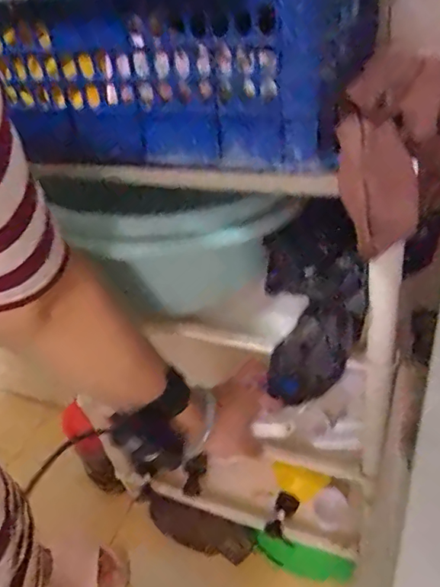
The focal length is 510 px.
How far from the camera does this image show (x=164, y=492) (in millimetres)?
854

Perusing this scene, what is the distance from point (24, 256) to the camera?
332 mm

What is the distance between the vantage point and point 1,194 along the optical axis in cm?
30.4

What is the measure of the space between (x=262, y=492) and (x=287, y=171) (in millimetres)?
603

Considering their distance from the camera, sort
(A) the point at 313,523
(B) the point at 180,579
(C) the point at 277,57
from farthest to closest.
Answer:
(B) the point at 180,579
(A) the point at 313,523
(C) the point at 277,57

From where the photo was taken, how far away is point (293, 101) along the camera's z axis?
1.155ft

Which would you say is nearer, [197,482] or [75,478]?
[197,482]

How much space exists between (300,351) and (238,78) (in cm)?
26.2

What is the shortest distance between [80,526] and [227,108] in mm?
826

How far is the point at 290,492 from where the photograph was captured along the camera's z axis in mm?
804

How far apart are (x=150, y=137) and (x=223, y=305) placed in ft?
0.68

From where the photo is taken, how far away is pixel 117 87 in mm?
393

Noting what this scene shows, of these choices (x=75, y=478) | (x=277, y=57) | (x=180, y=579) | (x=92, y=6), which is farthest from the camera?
(x=75, y=478)

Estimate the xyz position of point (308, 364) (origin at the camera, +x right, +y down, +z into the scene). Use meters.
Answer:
(0.087, 0.070, 0.504)

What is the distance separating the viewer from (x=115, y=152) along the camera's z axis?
423 millimetres

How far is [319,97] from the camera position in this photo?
35.0cm

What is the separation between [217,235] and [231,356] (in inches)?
16.38

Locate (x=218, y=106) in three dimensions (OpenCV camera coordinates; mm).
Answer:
(-1, -134, 371)

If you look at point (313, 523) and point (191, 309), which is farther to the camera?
point (313, 523)

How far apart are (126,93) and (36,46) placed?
0.08 meters

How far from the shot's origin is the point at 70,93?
41.0 cm

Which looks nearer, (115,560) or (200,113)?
(200,113)

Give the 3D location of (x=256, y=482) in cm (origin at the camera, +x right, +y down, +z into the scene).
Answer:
(5.9, 30.5, 82.4)
